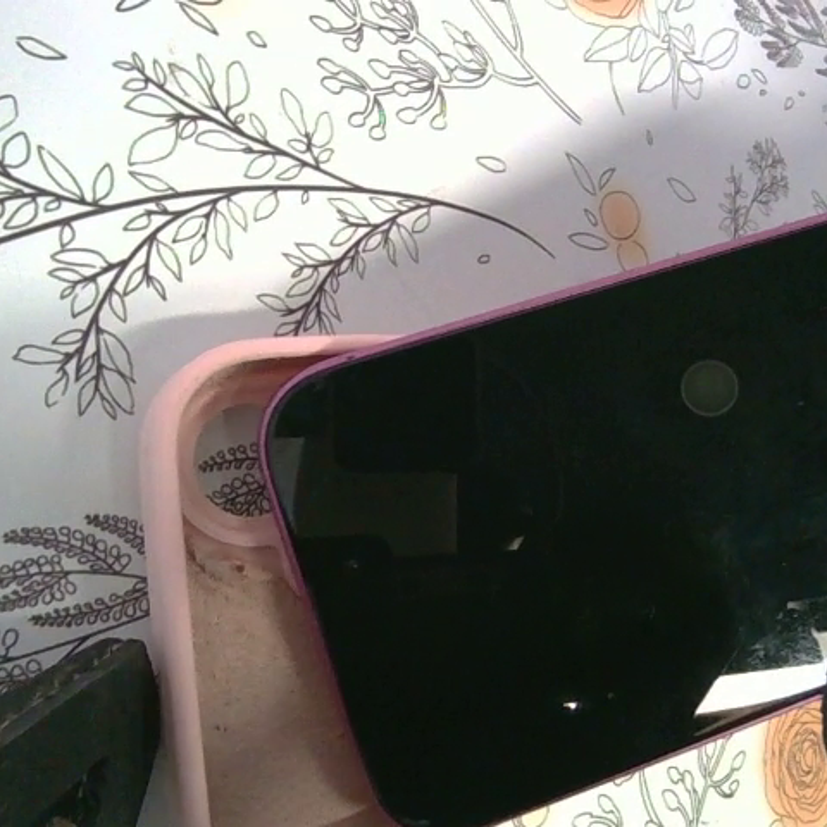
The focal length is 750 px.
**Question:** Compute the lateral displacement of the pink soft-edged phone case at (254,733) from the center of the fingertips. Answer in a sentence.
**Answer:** That's 1.3 in to the left.

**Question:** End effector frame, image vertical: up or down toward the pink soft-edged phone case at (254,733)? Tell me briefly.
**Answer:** Down in the wrist-cam view.

